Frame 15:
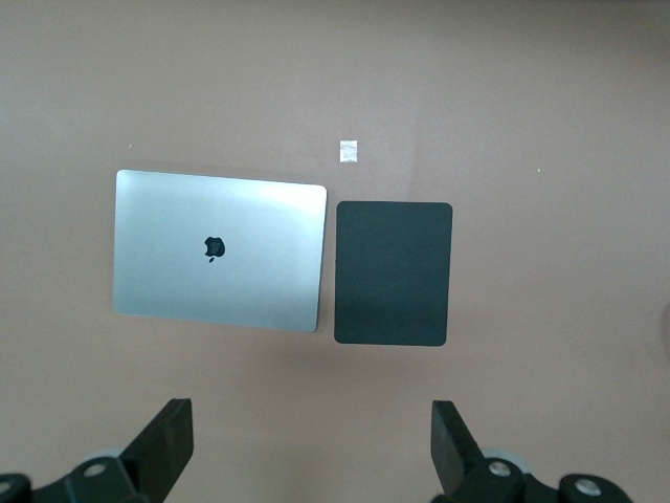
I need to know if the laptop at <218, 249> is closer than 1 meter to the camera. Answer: Yes
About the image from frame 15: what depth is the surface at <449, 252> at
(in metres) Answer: Around 0.577 meters
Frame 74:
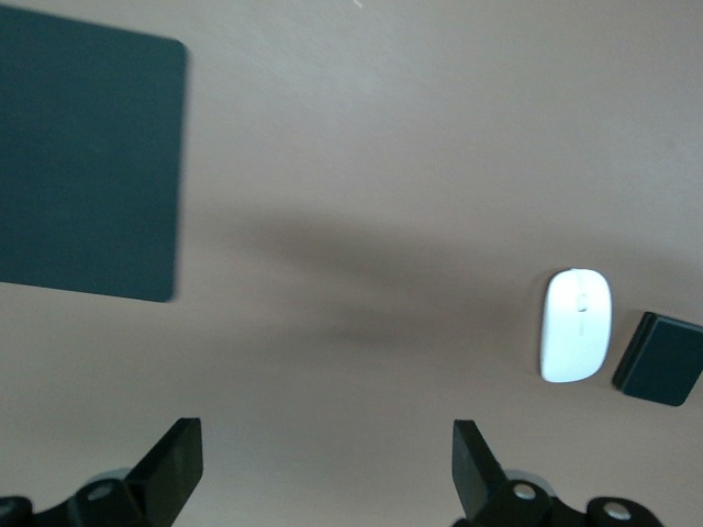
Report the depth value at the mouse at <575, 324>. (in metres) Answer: Around 0.375 meters
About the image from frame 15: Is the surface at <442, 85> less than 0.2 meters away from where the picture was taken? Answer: No
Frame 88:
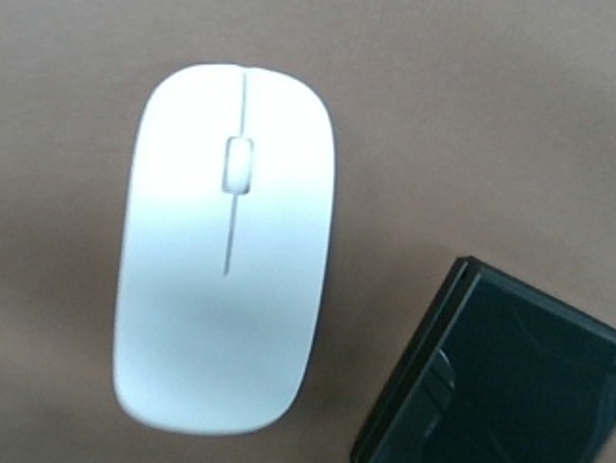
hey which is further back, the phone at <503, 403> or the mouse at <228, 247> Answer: The phone
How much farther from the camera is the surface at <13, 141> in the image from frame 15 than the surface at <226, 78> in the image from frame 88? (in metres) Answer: 0.389 meters
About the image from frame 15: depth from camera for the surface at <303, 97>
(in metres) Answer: Around 0.565 meters
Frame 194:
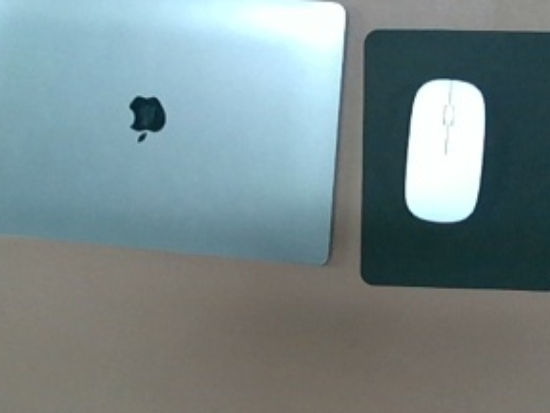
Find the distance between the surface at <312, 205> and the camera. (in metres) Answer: Around 0.599 meters
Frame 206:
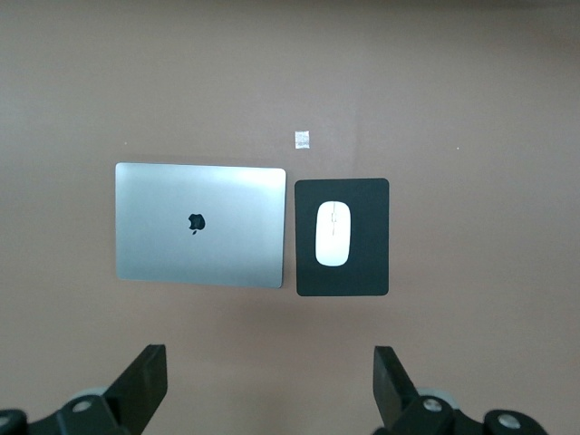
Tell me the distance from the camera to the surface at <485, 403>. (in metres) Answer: Around 0.631 meters
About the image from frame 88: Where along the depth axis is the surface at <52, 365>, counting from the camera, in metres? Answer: Around 0.225 meters
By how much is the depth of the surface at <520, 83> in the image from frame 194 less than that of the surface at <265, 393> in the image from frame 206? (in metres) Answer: 0.093 meters
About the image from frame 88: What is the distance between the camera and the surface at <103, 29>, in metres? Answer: Around 0.206 meters
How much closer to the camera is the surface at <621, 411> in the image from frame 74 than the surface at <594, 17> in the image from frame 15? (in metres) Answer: 0.105 meters
